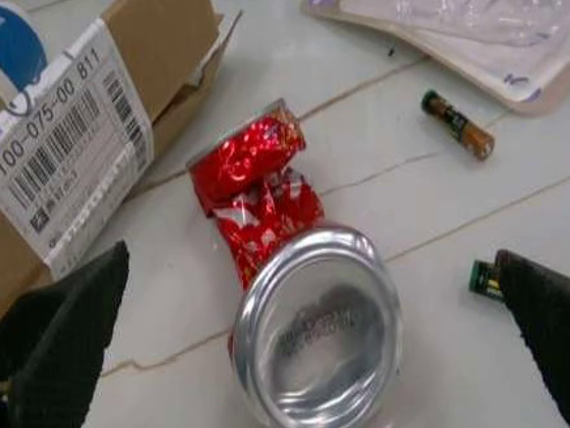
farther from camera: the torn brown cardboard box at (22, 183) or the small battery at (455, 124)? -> The small battery.
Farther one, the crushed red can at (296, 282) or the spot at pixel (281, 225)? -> The spot at pixel (281, 225).
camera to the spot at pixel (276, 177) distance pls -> About 0.194m.
